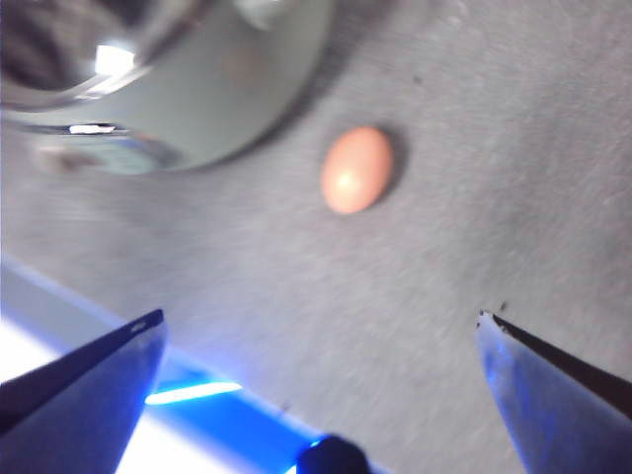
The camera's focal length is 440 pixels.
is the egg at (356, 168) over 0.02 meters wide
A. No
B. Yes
B. Yes
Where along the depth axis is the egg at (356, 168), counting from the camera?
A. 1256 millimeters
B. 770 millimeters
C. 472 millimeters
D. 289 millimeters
D. 289 millimeters
